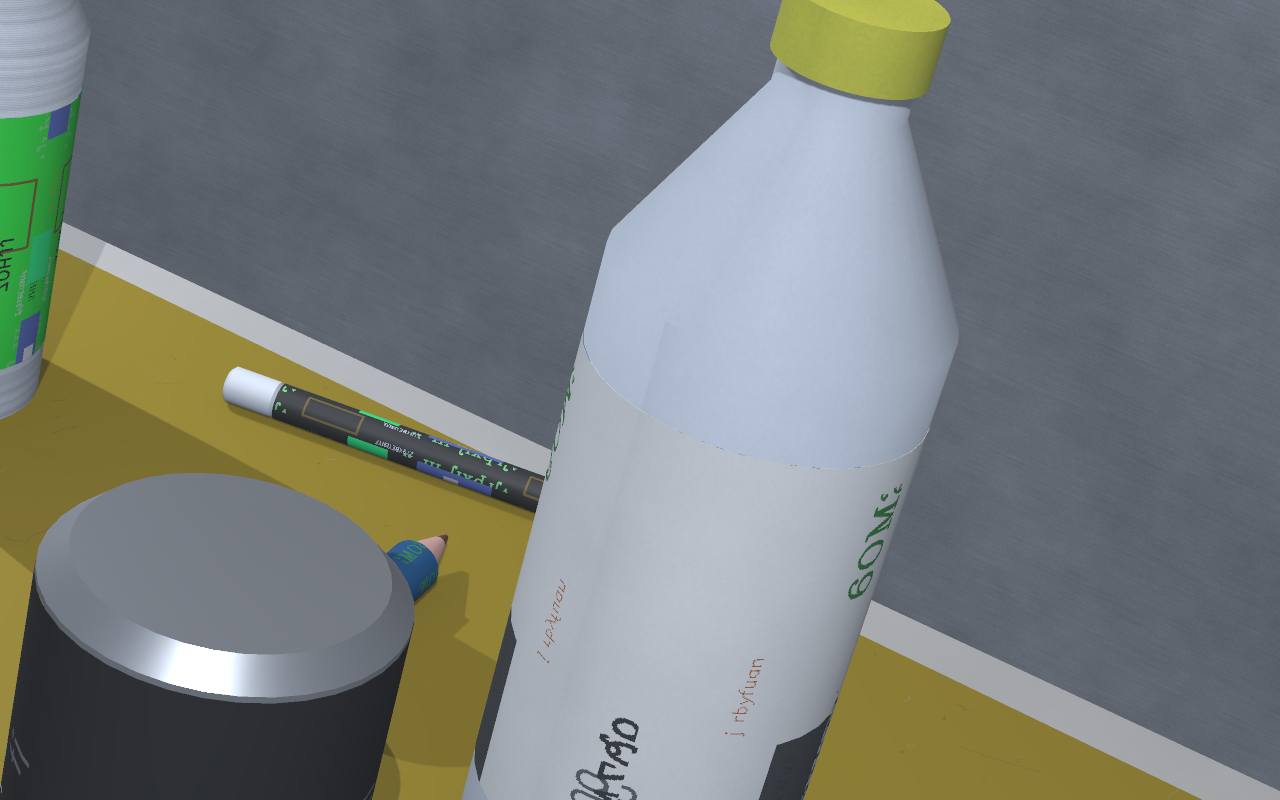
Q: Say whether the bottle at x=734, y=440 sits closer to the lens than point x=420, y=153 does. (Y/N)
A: Y
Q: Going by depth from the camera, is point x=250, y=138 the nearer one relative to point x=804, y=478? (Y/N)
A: N
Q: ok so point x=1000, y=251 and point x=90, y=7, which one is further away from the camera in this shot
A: point x=90, y=7
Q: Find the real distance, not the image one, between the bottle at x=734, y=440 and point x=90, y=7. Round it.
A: approximately 0.74 meters
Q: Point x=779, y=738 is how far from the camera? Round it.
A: approximately 0.49 meters
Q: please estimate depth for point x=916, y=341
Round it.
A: approximately 0.46 meters
